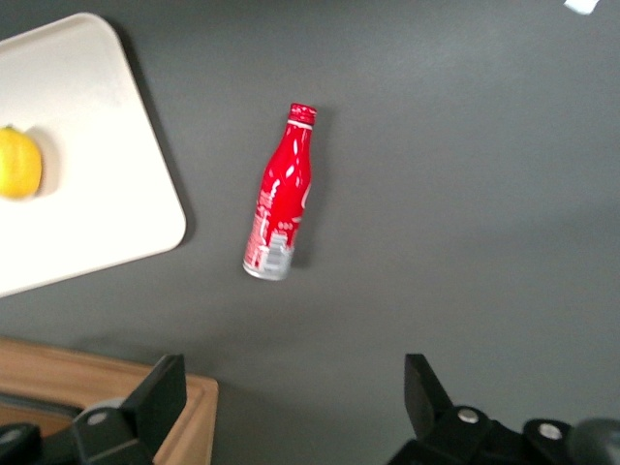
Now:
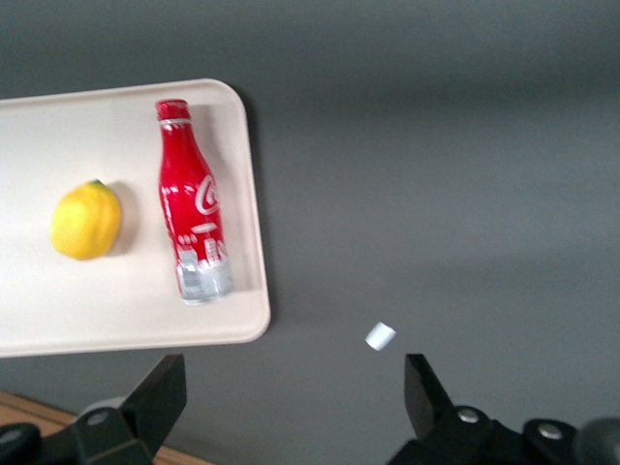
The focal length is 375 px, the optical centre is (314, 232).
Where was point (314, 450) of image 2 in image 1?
[261, 346]
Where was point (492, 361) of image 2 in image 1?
[401, 230]
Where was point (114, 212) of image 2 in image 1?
[31, 153]
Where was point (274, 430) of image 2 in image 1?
[221, 333]
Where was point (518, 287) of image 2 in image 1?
[407, 151]
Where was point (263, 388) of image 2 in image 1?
[201, 295]
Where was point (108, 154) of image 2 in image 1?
[17, 105]
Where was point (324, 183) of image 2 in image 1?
[205, 90]
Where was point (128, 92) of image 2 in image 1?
[17, 43]
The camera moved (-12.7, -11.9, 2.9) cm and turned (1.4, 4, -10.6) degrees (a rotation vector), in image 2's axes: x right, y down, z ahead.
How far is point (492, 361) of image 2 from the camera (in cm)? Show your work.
Same point in image 1: (401, 230)
Lens distortion: small
Corrected for the turn = (401, 230) rotated by (-1.4, -4, 10.6) degrees = (372, 253)
Parallax in x = 372 - 492 = -120 px
Pixels from centre = 372 - 314 = 58 px
Depth = (focal length * move right - pixels from centre * move ahead) / parallax = (375 * (-12.7) - 58 * 2.9) / (-120) = (-4762.5 - 168.2) / (-120) = -4930.7 / (-120) = 41.1 cm
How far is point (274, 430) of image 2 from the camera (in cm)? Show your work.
Same point in image 1: (221, 333)
Lens distortion: small
Corrected for the turn = (221, 333) rotated by (-1.4, -4, 10.6) degrees = (174, 323)
Parallax in y = 323 - 430 = -107 px
Pixels from centre = 323 - 232 = 91 px
Depth = (focal length * move down - pixels from centre * move ahead) / parallax = (375 * (-11.9) - 91 * 2.9) / (-107) = (-4462.5 - 263.9) / (-107) = -4726.4 / (-107) = 44.2 cm
